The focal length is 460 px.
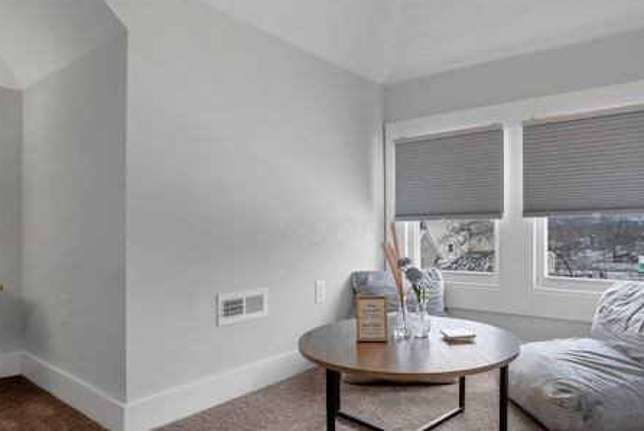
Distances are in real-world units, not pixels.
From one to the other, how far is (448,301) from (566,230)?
99cm

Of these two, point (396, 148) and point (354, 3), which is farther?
point (396, 148)

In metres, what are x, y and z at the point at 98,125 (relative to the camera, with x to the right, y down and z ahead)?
(-1.13, -0.46, 2.51)

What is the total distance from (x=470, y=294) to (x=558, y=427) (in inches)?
52.0

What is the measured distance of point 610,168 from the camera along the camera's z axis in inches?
103

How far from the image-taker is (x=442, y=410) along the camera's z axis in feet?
7.69

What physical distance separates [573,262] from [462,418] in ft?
4.45

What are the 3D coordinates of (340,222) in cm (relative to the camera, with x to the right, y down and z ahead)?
(15, 5, 337)

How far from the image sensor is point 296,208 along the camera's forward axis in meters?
3.07

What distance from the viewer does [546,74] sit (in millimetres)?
2922

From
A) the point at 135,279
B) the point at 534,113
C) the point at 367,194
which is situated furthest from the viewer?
the point at 367,194

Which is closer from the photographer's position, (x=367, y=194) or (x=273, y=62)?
(x=273, y=62)

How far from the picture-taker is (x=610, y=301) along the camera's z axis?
2.39m

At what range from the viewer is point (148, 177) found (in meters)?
2.38

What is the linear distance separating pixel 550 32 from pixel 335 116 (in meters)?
1.54

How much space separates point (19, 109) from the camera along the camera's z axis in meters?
3.31

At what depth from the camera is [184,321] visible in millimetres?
2488

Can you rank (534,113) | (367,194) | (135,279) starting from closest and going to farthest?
(135,279)
(534,113)
(367,194)

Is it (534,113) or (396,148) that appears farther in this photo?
(396,148)

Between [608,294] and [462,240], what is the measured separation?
113 centimetres

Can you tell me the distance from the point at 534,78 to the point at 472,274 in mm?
1430

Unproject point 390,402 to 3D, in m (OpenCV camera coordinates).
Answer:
(0.39, 1.04, 2.47)

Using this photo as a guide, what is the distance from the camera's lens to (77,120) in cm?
271
